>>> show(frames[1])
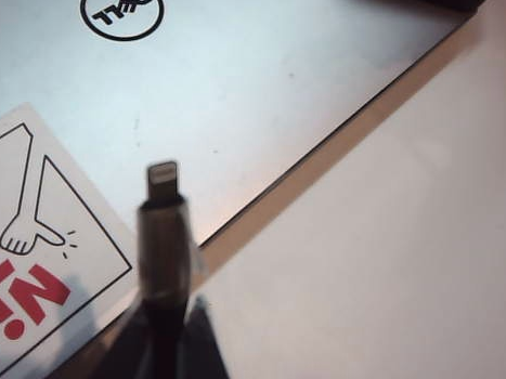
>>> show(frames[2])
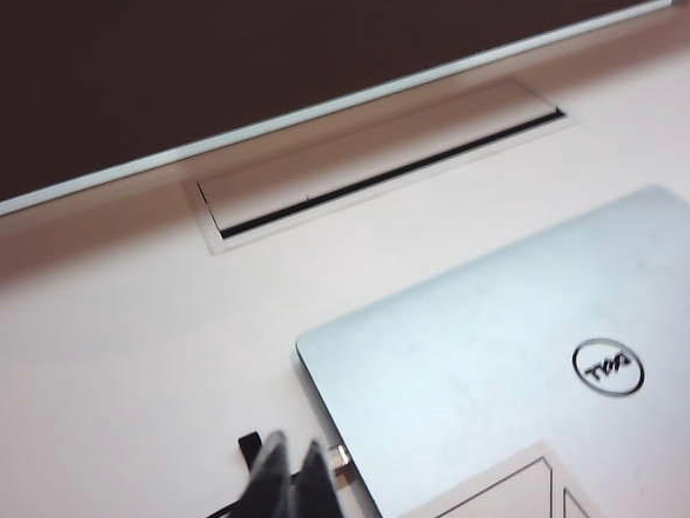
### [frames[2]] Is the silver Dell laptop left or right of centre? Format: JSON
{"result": "right"}

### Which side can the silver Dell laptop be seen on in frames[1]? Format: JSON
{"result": "left"}

